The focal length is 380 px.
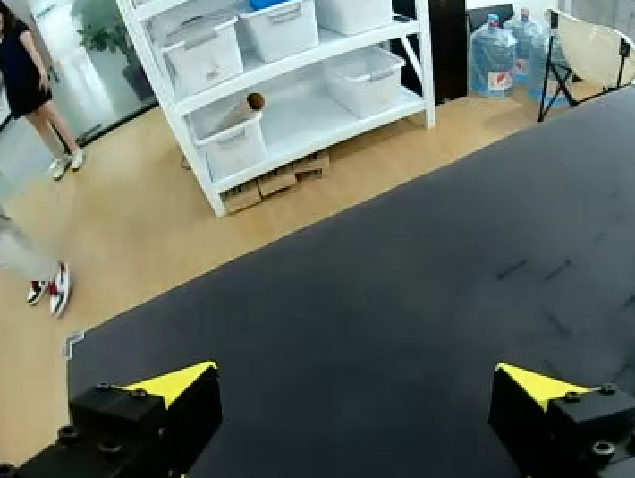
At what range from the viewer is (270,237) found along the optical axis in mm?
1501

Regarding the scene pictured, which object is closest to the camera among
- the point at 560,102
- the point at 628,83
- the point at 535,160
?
the point at 535,160

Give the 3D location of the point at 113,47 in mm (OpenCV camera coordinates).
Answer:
(-1610, -1444, 2322)

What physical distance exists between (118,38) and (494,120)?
267.5 cm

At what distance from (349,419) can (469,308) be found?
0.515ft

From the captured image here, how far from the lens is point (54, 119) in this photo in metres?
2.225

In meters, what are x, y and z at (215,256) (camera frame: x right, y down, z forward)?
(-0.416, 0.073, 1.497)

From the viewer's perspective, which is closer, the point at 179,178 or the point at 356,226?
the point at 356,226

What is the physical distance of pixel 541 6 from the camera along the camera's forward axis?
185.6 cm

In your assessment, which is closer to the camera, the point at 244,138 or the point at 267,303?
the point at 267,303

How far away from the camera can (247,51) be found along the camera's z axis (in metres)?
1.348

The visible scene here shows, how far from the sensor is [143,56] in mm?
1105

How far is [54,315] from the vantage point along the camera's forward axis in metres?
1.460

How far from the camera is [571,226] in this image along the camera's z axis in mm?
374

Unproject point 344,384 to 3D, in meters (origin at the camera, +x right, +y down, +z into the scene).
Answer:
(0.023, 0.132, 0.325)

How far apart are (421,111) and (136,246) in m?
1.575

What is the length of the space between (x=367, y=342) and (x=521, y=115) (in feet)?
5.990

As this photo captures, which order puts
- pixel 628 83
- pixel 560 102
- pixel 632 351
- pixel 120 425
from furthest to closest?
pixel 560 102, pixel 628 83, pixel 632 351, pixel 120 425

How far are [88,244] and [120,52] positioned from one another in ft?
5.287

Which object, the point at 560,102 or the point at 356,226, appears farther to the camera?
the point at 560,102

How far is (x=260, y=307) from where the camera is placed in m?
0.402

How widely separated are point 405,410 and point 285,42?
1.329 metres

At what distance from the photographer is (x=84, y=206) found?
2014 mm
